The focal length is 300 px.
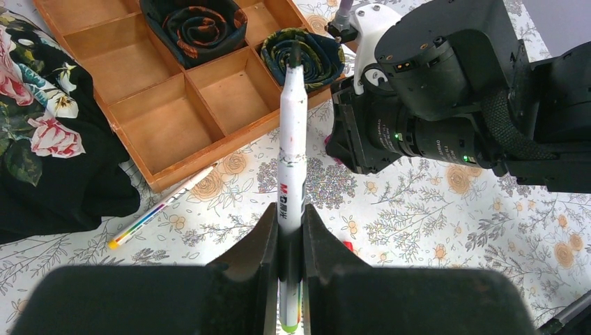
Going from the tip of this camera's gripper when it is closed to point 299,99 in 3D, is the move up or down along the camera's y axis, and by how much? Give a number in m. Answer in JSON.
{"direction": "up", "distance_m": 0.040}

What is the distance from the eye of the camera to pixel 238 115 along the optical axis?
371 millimetres

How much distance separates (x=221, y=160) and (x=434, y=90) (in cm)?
24.7

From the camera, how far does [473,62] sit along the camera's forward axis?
0.542 ft

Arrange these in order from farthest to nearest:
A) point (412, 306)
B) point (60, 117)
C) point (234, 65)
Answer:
1. point (234, 65)
2. point (60, 117)
3. point (412, 306)

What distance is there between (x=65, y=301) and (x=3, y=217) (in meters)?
0.308

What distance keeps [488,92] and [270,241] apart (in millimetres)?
160

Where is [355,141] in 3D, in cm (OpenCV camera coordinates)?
(5.6, -2.8, 29.1)

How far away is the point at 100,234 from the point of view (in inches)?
11.70

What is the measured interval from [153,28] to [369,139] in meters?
0.238

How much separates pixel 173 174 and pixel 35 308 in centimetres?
28.1

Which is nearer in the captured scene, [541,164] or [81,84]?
[541,164]

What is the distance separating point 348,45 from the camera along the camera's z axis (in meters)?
0.275

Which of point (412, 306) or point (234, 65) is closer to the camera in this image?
point (412, 306)

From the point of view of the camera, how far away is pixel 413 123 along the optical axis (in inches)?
9.55

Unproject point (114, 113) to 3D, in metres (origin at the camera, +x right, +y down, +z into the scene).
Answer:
(-0.186, -0.057, 0.303)

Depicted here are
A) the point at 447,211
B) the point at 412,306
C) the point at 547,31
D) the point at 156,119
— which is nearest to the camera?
the point at 412,306

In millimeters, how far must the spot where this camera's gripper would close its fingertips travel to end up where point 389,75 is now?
110

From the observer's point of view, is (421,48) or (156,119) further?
(156,119)

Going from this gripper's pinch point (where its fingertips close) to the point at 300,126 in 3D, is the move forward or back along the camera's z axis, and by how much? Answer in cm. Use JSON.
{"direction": "back", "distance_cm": 5.8}

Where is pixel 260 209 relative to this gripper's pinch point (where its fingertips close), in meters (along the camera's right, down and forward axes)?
(-0.040, 0.026, 0.203)

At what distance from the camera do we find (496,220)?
17.89 inches

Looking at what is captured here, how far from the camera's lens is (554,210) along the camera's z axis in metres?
0.496

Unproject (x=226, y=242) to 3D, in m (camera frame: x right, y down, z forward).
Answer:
(-0.077, 0.080, 0.331)

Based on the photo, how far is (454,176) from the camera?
45.2cm

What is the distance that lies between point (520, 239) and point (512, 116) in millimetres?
385

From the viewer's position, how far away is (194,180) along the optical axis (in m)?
0.333
